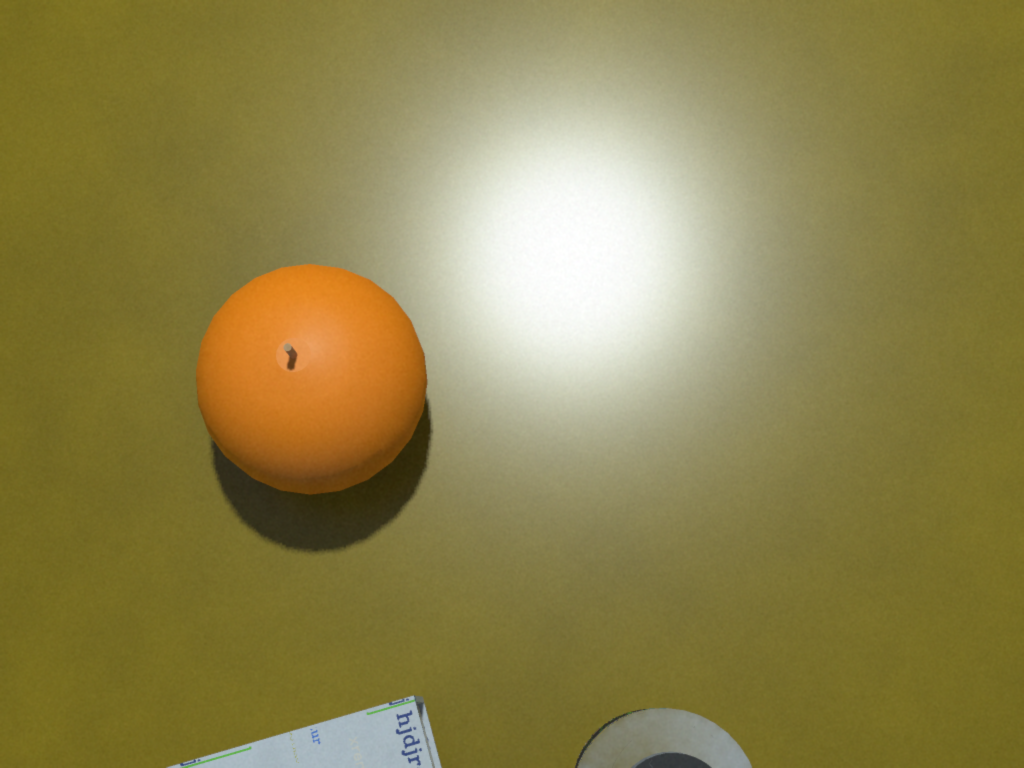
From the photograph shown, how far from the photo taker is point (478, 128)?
22.09 inches

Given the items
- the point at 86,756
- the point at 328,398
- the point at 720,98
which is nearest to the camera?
the point at 328,398

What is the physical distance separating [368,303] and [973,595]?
22.6 centimetres

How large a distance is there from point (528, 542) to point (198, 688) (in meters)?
0.123

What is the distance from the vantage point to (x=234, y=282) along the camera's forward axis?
0.552m

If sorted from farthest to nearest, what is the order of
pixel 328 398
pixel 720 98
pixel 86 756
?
pixel 720 98, pixel 86 756, pixel 328 398

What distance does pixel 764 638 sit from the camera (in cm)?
51.8

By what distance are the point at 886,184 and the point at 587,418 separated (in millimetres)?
137

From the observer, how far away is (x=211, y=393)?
0.484 metres

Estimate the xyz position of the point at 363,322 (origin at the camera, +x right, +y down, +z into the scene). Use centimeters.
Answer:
(-4.7, -1.9, 48.1)

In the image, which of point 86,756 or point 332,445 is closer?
point 332,445

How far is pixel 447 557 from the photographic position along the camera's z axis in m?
0.528

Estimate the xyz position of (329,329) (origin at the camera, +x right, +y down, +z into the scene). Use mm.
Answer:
(-57, -17, 477)

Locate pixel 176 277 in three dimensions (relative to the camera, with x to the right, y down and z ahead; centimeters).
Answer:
(-12.1, -3.8, 55.4)

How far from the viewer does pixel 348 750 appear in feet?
1.596

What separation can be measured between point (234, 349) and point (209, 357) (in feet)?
0.039

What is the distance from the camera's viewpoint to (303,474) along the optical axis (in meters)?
0.485

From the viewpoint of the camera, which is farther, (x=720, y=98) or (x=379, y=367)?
(x=720, y=98)

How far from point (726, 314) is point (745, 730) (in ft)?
0.471

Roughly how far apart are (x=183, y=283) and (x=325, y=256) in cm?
5.2

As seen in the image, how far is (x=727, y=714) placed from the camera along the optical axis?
513 millimetres

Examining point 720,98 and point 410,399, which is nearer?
point 410,399

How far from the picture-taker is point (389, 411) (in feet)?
1.588
